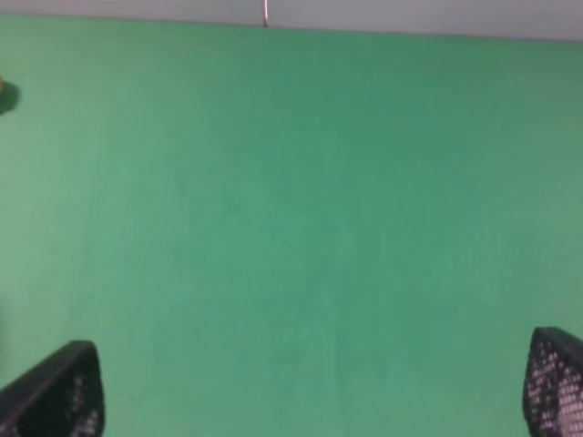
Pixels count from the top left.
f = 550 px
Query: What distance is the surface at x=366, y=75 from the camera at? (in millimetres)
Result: The surface at x=366, y=75 sits about 618 millimetres away.
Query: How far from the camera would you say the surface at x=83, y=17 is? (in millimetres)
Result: Maybe 662 millimetres.
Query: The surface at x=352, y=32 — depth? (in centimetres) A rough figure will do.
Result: 67 centimetres, roughly.
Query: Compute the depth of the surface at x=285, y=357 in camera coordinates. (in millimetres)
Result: About 398 millimetres from the camera.
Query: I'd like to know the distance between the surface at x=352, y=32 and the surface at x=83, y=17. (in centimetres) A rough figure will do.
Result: About 32 centimetres, straight-line.
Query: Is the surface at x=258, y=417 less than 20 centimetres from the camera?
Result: no
